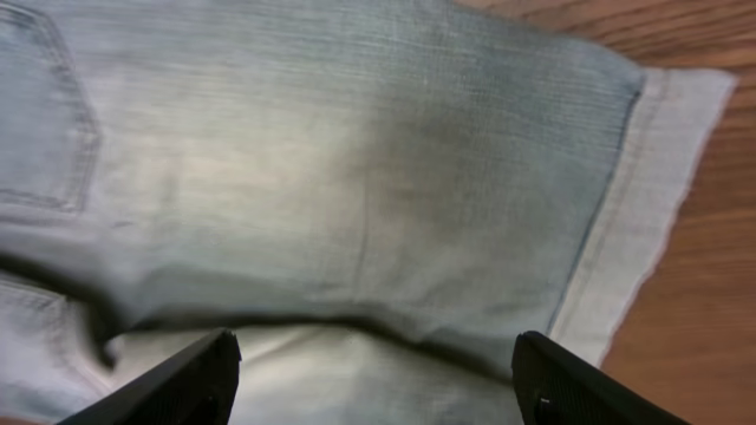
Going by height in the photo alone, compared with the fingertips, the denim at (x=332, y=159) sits higher.
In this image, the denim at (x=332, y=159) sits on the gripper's left.
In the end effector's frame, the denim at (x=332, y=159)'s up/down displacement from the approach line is 1 centimetre up.
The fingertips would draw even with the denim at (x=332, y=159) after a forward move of 13 centimetres.
